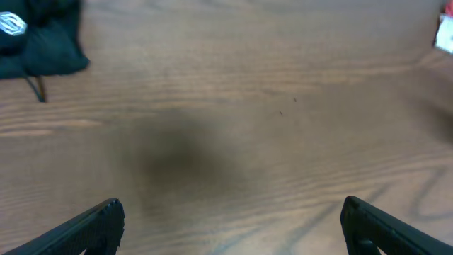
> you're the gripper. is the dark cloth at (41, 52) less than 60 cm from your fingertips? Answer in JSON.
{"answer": true}
